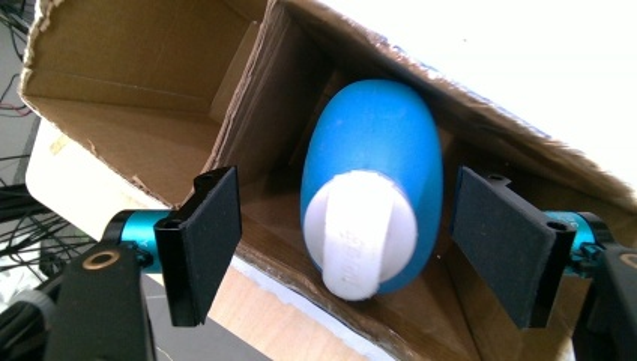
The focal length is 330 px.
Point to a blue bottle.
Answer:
[371, 151]

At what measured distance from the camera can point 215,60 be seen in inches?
10.80

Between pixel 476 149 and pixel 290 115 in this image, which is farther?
pixel 476 149

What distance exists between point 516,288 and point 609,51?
0.25m

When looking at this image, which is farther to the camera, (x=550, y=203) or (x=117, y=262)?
(x=550, y=203)

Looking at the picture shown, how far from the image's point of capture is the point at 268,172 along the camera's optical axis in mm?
233

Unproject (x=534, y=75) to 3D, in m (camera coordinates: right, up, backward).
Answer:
(0.163, 0.078, -0.242)

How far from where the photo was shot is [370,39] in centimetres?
10.9

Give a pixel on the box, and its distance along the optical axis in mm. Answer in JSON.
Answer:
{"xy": [135, 83], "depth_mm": 207}

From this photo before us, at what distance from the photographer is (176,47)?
22.4 centimetres

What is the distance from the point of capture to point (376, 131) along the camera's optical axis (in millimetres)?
122

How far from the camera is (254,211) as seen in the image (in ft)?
0.58

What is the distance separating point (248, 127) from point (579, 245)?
125 millimetres

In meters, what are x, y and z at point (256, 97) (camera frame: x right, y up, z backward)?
(-0.026, 0.035, -0.139)

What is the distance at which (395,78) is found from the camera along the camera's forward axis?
142mm

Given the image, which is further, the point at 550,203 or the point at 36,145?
the point at 36,145

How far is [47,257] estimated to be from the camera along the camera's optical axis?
50.66 inches

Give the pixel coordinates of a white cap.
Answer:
(361, 232)

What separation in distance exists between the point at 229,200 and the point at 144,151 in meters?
0.10

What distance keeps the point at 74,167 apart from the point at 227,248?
39.0 centimetres
